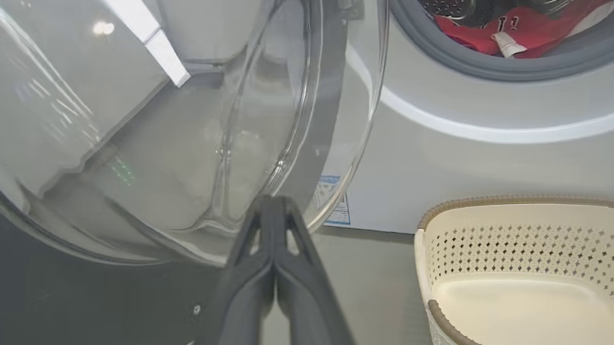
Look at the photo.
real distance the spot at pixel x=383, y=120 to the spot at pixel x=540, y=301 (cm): 33
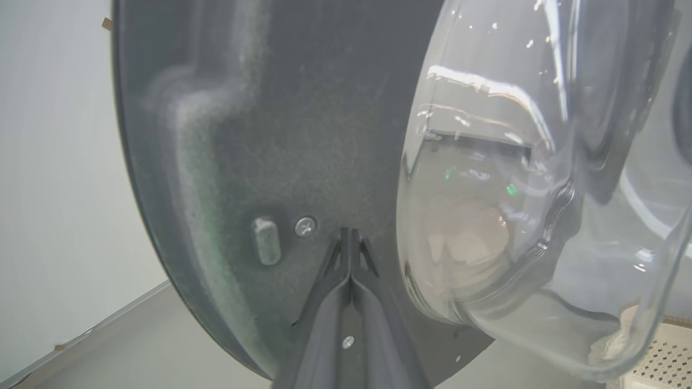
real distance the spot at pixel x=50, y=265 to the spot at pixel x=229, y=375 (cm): 42
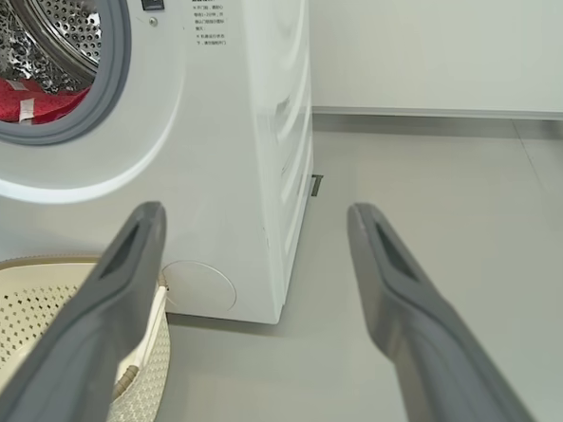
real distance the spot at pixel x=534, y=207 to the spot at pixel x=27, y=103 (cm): 85
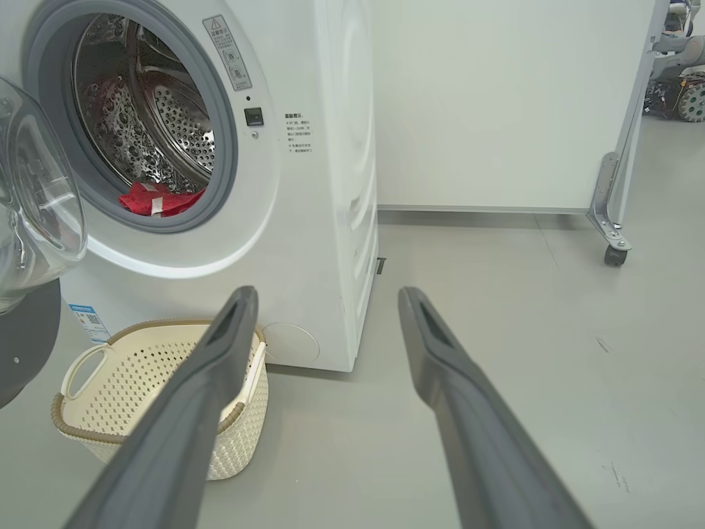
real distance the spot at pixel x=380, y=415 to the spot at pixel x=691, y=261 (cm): 88
